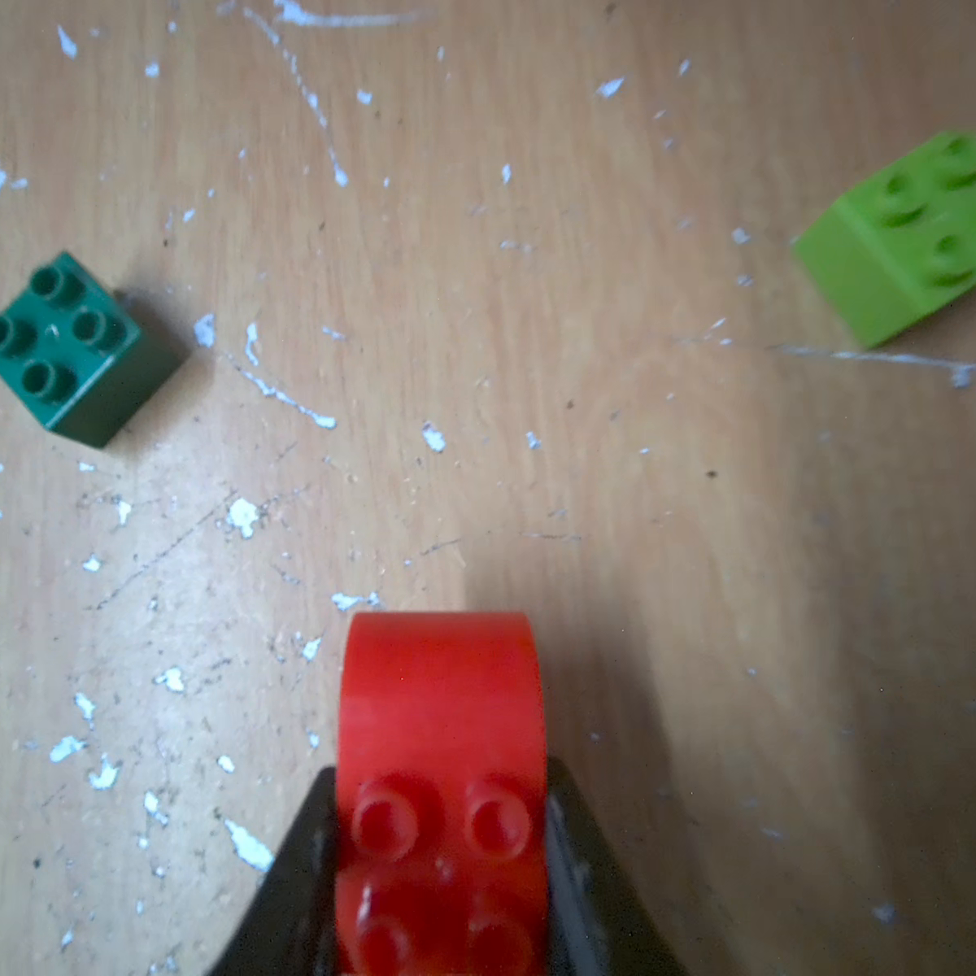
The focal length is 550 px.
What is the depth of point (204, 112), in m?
0.165
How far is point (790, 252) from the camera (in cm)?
14.4
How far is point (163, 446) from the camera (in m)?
0.147
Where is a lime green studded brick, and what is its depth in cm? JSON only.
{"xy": [930, 225], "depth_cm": 12.3}
